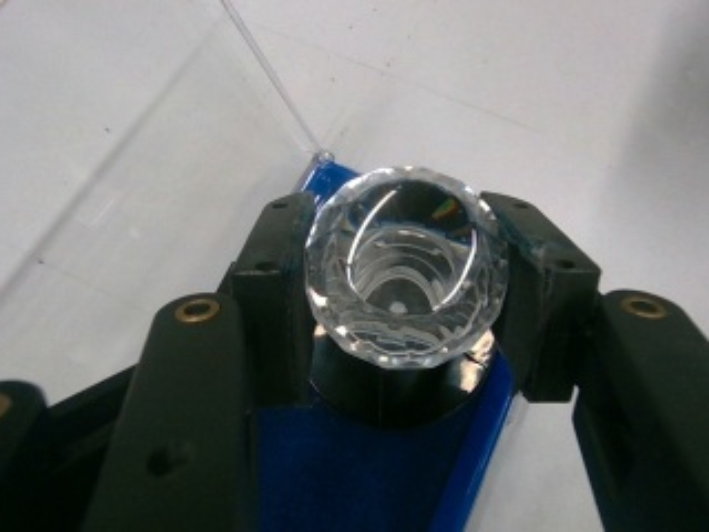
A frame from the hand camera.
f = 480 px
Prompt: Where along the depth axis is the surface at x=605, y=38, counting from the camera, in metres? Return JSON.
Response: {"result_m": 0.19}

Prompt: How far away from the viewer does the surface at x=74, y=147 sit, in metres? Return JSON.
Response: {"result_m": 0.18}

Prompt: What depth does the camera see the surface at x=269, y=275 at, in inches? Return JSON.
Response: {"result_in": 3}

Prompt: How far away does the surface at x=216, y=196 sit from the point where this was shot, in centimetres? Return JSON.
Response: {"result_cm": 17}

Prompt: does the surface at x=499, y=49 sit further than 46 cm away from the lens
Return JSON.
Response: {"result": false}

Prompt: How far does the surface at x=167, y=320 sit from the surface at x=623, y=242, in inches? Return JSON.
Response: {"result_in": 6}

